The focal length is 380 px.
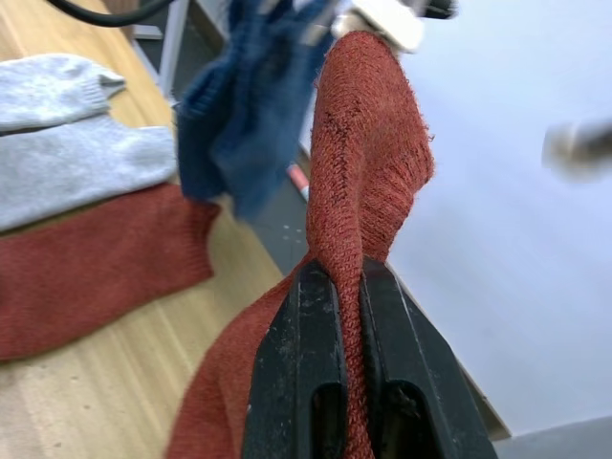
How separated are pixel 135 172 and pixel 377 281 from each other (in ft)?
0.89

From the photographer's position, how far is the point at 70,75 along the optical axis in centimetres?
33.3

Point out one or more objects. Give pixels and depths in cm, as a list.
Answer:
- rust-red knit sock (368, 183): 10.1 cm

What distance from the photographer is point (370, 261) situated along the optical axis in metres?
0.09

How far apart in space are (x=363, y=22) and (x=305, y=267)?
0.07m

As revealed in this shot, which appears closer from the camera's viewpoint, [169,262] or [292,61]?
[292,61]

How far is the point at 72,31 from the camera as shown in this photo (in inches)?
14.89

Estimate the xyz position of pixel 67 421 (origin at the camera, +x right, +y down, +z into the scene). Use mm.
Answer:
(-126, 103, 195)

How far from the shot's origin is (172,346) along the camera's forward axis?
9.39 inches

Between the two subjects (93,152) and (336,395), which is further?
(93,152)

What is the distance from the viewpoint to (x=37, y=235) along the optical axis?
24.2 centimetres

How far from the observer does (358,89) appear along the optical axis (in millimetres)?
90

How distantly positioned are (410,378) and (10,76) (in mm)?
391

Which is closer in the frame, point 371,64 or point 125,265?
point 371,64

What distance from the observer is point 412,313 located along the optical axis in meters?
0.07

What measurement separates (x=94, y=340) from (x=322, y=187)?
0.20 meters

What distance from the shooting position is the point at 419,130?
10.9 cm

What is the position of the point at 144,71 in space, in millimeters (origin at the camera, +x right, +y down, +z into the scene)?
(-168, -163, 387)
